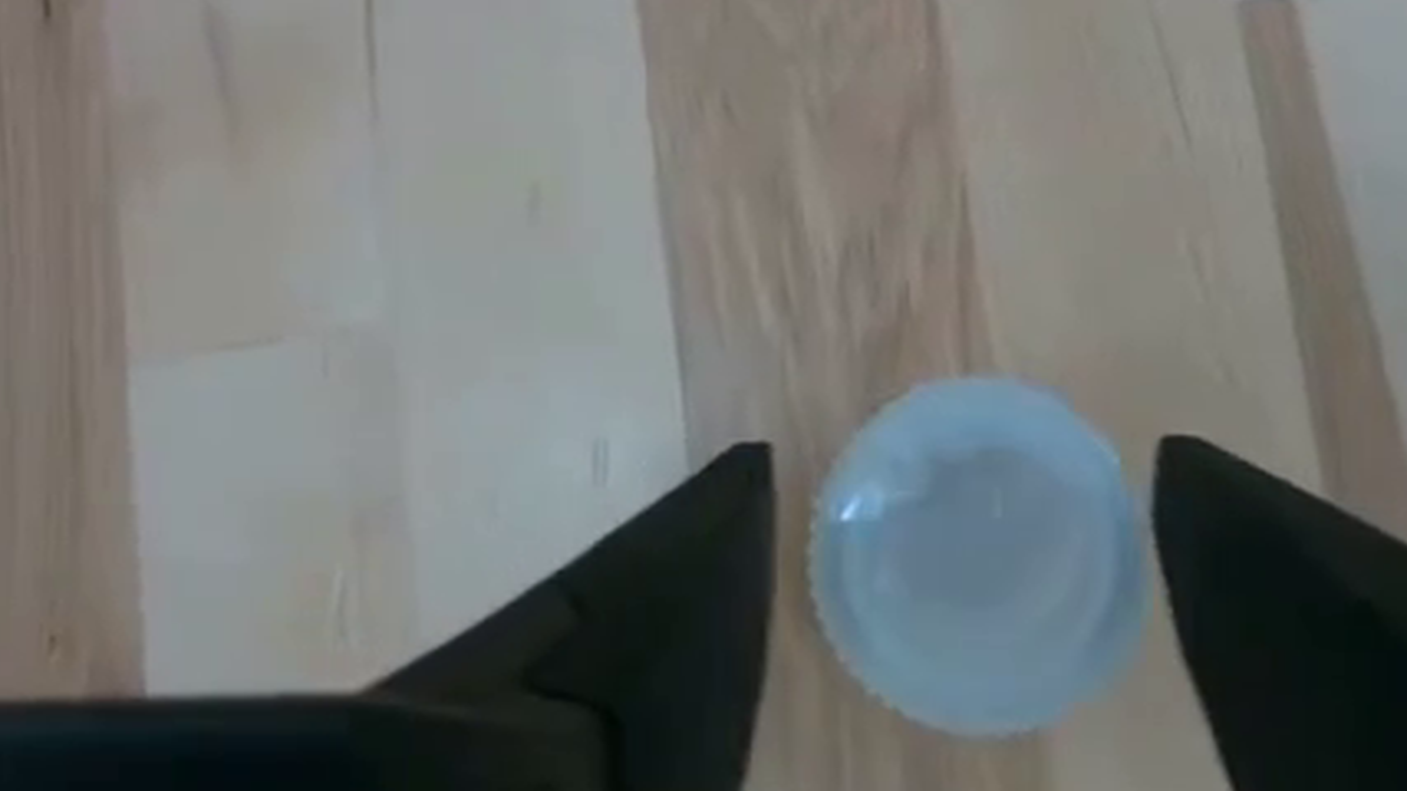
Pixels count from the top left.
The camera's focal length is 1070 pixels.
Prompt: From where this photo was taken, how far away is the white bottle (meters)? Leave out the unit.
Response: 0.095

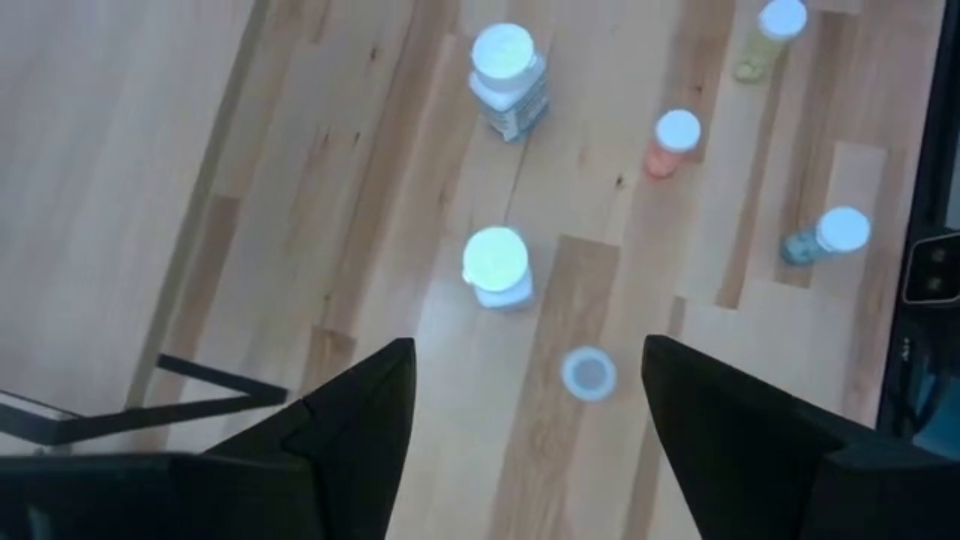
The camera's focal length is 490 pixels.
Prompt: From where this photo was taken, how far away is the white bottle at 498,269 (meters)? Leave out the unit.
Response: 0.285

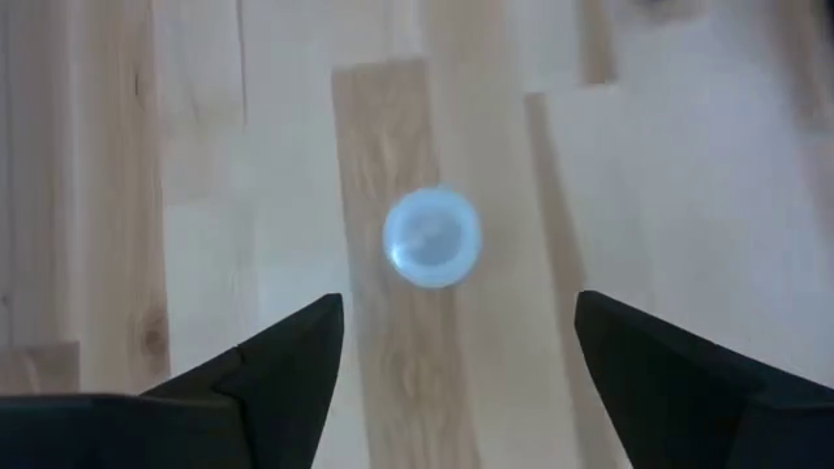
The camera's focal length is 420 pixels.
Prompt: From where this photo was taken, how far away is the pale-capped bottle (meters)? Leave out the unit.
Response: 0.133

